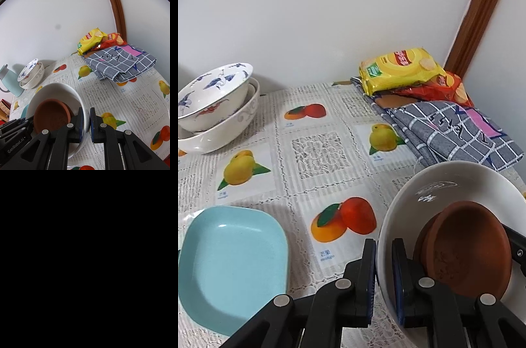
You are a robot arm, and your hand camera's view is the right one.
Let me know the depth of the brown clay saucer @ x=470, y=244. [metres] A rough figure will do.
0.11 metres

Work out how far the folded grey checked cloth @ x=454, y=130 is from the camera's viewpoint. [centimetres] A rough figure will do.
35 centimetres

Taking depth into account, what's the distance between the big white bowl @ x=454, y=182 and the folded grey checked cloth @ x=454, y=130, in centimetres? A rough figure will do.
27 centimetres

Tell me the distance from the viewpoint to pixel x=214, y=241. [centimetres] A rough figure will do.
19 centimetres

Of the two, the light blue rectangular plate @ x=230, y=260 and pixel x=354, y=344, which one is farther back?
The light blue rectangular plate @ x=230, y=260

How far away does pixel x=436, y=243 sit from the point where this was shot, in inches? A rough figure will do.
4 inches

